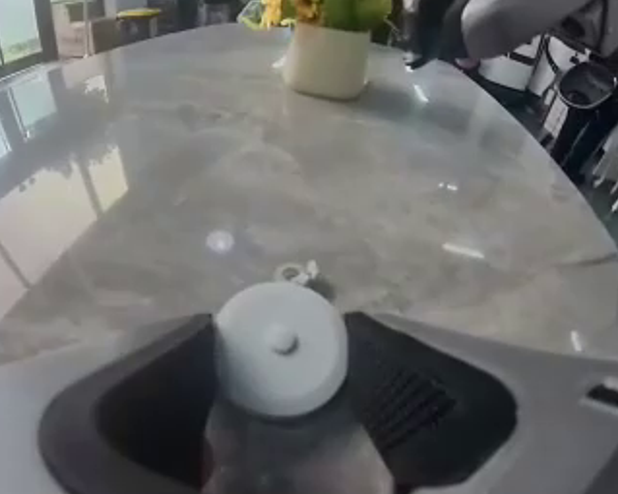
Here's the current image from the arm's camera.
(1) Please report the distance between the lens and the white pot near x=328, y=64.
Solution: ~28.4 cm
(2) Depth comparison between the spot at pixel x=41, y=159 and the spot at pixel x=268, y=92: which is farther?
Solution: The spot at pixel x=268, y=92
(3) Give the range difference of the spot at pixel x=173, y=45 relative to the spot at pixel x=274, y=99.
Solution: ~12.6 cm
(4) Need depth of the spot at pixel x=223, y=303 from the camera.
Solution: ~12.1 cm
